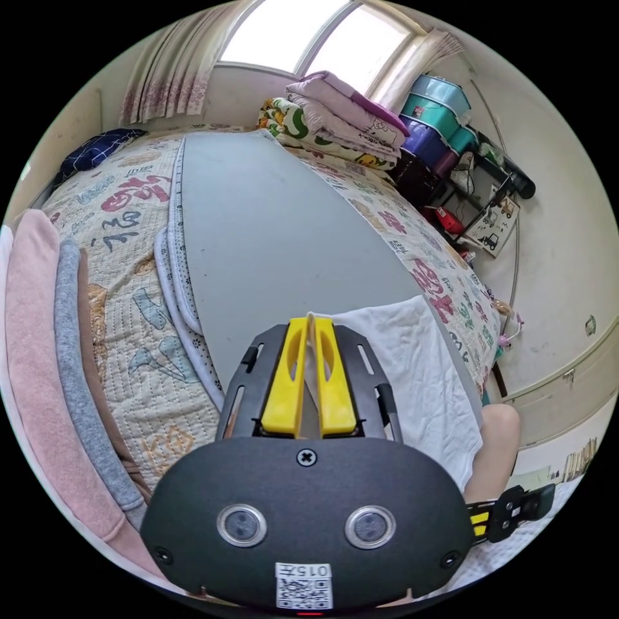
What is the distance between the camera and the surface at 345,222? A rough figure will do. around 0.45 m
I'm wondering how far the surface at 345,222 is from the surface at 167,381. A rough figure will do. around 0.51 m
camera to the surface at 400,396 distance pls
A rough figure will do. around 0.25 m
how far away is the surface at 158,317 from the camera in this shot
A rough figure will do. around 0.20 m
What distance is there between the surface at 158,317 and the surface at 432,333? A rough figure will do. around 0.51 m
